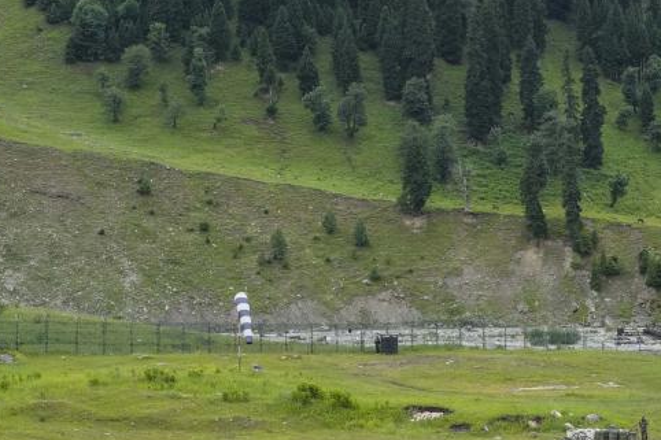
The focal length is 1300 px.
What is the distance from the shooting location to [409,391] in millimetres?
77713

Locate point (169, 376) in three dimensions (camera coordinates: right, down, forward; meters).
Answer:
(-9.03, 8.84, 74.54)

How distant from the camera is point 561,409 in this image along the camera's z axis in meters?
69.3

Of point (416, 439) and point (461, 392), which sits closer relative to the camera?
point (416, 439)

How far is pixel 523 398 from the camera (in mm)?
74950

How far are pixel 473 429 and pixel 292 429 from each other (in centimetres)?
930

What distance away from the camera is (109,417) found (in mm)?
67565

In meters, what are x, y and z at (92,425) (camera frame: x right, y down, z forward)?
(-11.87, 10.34, 66.62)

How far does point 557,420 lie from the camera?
219 feet

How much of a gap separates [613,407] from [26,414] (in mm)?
31385

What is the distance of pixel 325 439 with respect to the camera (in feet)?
214

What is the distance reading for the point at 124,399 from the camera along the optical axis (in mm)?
70049

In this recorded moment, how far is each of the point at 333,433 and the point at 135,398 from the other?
37.1 ft

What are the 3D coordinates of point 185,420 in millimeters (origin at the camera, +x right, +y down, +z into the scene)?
(-7330, 10223, 67286)

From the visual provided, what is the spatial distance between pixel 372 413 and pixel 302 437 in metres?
5.04

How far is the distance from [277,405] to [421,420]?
795cm

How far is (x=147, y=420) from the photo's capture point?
2658 inches

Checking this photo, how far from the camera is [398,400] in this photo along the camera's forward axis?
71278 millimetres

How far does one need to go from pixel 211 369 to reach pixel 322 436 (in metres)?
15.5
